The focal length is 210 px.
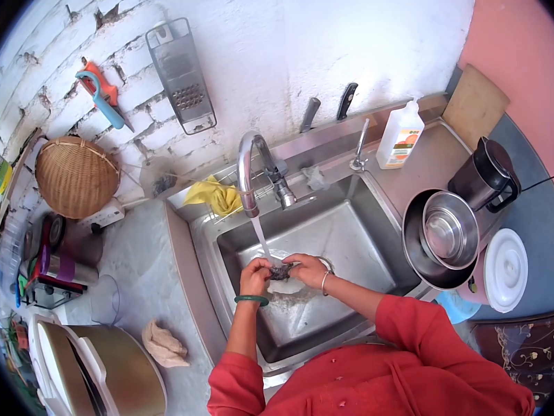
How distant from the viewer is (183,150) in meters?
0.499

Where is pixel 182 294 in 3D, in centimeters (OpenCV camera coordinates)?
(-22.0, 19.8, 42.7)

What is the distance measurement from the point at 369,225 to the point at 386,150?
11.94 inches

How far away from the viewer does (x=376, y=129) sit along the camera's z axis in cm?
69.9

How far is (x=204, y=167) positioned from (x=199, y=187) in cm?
10.0

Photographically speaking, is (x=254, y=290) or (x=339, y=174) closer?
(x=254, y=290)

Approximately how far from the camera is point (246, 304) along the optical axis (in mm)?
410

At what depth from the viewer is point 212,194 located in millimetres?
527

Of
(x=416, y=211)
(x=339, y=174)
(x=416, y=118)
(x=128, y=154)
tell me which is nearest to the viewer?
(x=128, y=154)

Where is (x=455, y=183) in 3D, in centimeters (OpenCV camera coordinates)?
(64.9, -8.9, 57.0)

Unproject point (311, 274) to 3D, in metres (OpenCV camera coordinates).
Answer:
(0.074, 0.144, 0.442)

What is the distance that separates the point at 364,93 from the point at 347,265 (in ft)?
1.995

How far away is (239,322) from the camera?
0.387m

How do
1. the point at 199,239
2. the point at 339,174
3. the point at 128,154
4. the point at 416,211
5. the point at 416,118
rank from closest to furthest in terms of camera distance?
1. the point at 128,154
2. the point at 416,118
3. the point at 416,211
4. the point at 199,239
5. the point at 339,174

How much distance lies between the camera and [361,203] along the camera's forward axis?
75.6cm

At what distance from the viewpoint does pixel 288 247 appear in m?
0.815

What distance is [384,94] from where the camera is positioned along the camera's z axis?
584mm

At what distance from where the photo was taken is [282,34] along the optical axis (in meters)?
0.319

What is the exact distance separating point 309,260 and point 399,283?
18.06 inches

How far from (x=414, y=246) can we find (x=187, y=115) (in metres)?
0.690

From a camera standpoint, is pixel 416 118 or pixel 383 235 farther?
pixel 383 235

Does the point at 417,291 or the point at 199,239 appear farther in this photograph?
the point at 199,239

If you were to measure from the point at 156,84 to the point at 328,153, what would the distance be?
1.878 ft
